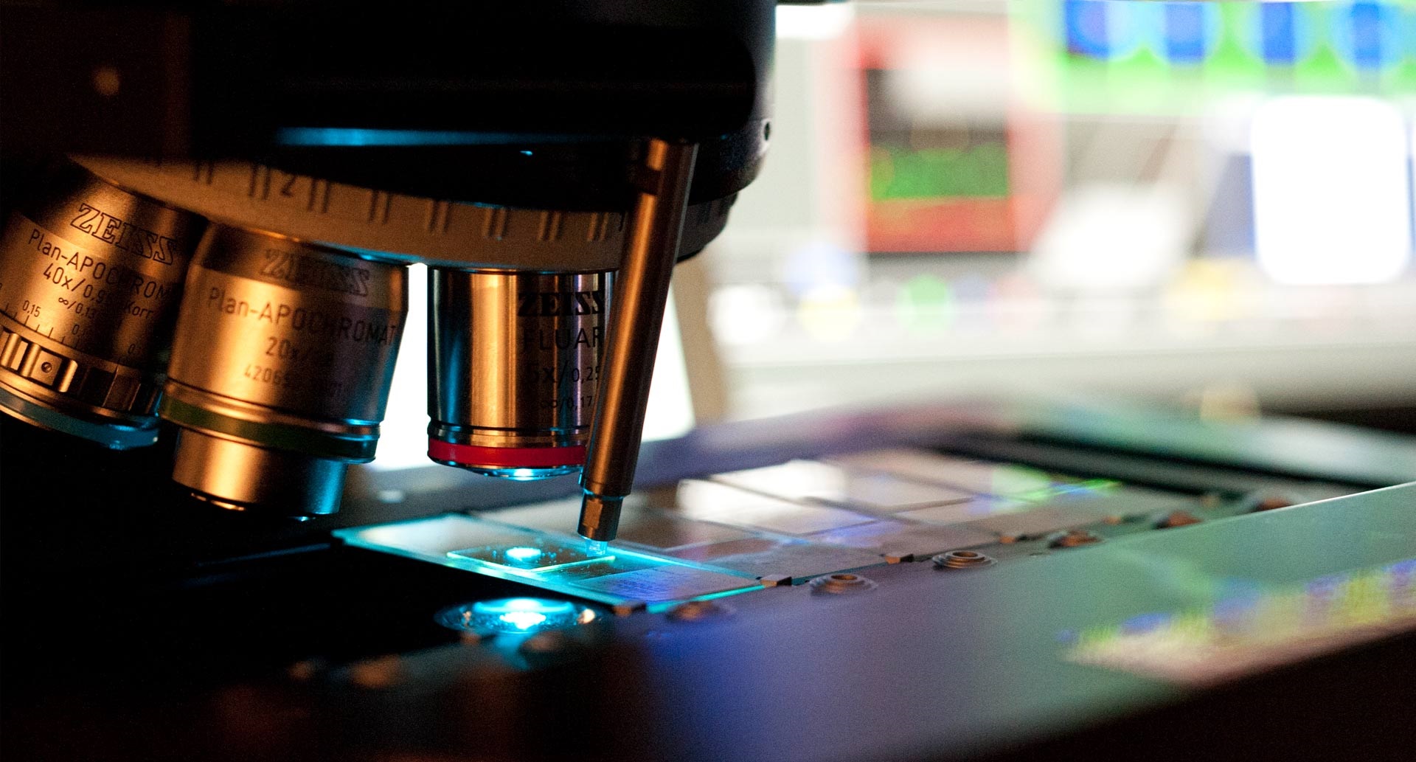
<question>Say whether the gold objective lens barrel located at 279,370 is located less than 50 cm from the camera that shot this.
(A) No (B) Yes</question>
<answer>(B) Yes</answer>
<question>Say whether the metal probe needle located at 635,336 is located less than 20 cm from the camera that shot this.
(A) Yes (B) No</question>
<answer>(B) No</answer>
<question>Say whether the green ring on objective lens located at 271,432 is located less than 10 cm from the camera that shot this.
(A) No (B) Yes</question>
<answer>(A) No</answer>
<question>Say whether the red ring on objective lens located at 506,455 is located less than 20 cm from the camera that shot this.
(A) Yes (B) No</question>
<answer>(B) No</answer>
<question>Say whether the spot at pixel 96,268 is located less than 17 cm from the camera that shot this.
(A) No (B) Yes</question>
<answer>(A) No</answer>
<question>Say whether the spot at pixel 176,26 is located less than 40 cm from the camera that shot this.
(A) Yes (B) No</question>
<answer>(A) Yes</answer>
